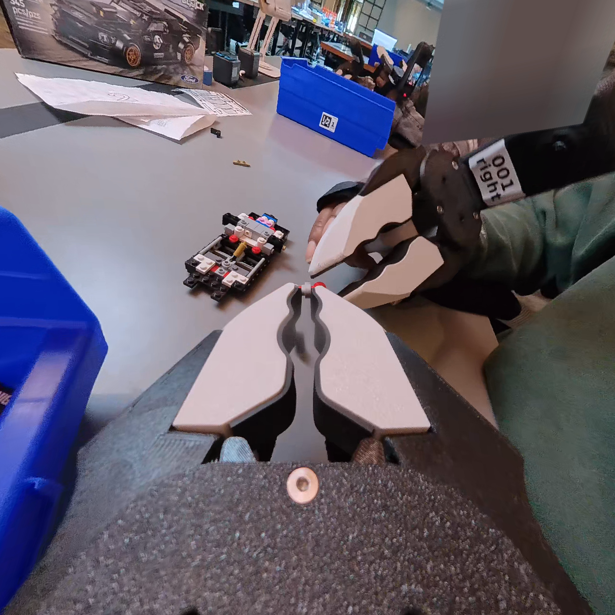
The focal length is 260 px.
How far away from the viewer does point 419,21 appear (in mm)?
4601

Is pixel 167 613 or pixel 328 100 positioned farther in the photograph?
pixel 328 100

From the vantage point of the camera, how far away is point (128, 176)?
0.277m

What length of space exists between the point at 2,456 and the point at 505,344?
35.1cm

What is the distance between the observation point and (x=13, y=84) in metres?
0.320

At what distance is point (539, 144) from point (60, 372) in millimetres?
261

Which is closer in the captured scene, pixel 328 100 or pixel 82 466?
pixel 82 466

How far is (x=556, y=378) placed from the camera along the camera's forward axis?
8.20 inches

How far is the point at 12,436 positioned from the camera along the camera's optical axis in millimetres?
86

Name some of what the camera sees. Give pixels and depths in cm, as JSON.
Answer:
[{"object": "grey table", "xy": [133, 199], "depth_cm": 25.6}, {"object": "printed box", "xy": [106, 36], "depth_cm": 39.7}]

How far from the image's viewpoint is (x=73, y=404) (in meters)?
0.106

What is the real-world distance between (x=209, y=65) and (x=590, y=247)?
908mm

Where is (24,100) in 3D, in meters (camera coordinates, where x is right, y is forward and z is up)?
(-0.335, 0.305, 0.244)

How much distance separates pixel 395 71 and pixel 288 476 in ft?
3.683

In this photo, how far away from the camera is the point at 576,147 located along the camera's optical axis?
13.2 centimetres

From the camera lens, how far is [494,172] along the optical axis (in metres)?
0.177

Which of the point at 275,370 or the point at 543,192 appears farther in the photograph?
the point at 543,192

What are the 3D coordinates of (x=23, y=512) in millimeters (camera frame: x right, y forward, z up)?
(-89, 81, -65)
